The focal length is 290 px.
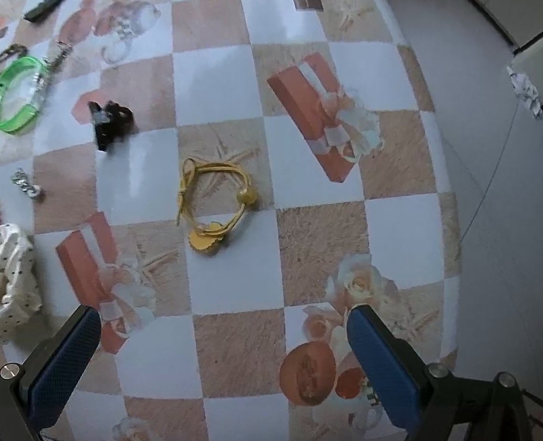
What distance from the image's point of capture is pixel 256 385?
0.606 feet

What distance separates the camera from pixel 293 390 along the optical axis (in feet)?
0.610

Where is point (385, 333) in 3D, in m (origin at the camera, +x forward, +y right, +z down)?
(0.089, 0.040, 0.037)

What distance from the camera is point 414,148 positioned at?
203 mm

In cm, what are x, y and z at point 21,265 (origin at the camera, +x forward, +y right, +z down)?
(15.0, -17.7, 3.2)

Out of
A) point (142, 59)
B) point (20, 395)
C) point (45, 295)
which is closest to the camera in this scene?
point (20, 395)

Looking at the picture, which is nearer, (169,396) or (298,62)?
(169,396)

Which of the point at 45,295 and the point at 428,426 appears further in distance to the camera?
the point at 45,295

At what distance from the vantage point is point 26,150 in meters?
0.176

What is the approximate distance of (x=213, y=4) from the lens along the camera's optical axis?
0.664 feet

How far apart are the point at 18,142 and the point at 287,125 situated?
229mm

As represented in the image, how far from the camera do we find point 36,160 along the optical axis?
0.580 feet

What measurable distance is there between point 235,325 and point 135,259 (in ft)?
0.271

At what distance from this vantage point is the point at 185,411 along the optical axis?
178 mm

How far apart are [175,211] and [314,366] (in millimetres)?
147

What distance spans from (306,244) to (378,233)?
0.175ft

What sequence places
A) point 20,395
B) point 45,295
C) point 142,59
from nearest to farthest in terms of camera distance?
point 20,395, point 45,295, point 142,59

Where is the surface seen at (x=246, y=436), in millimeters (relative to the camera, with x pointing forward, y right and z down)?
(179, -12, 166)

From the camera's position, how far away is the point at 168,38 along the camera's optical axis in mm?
196

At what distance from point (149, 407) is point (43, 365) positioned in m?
0.156

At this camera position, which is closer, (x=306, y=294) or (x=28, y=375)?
(x=28, y=375)

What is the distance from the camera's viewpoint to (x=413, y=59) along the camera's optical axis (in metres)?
0.210

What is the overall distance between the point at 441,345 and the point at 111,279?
0.858 feet
